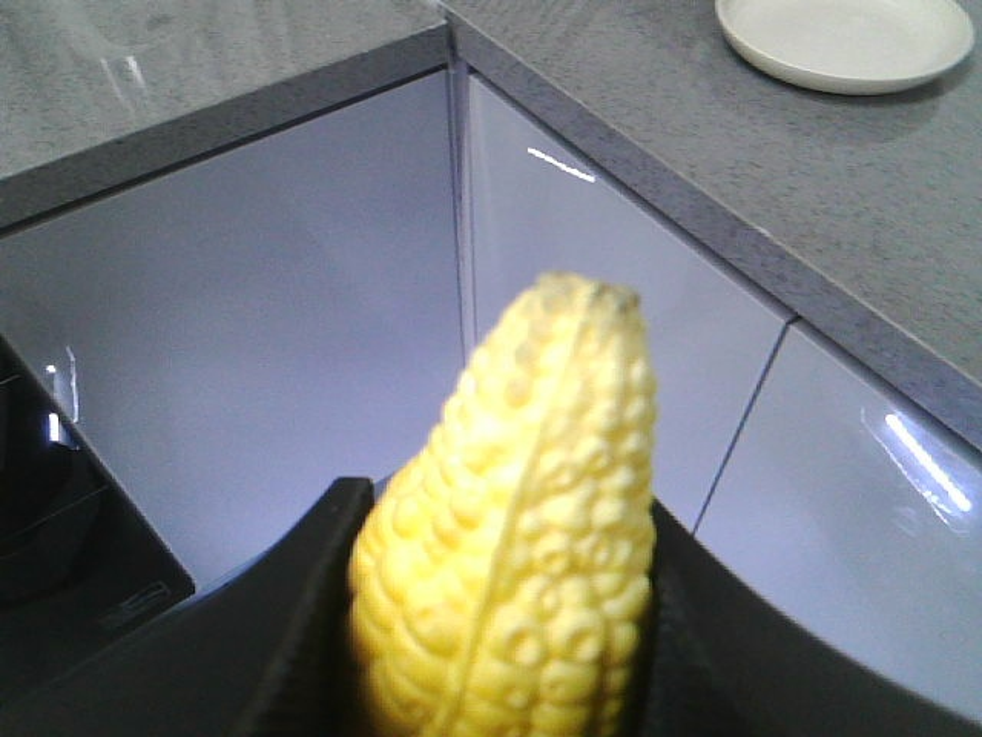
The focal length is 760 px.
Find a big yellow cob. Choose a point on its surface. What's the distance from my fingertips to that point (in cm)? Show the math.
Where the fingertips would meet: at (490, 533), depth: about 12.0 cm
Big yellow cob: at (502, 556), depth: about 8.0 cm
Ahead = object depth - fingertip depth = 8.0 - 12.0 = -4.0 cm
Right of the fingertips: about 0.1 cm
Down from the fingertips: about -0.8 cm
Straight-line distance = sqrt(ahead^2 + right^2 + down^2) = sqrt((-4.0)^2 + 0.1^2 + (-0.8)^2) = 4.1 cm
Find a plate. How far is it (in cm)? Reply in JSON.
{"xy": [847, 46], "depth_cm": 63.4}
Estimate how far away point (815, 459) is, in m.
0.587
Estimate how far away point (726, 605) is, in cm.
8.2
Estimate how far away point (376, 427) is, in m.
1.045
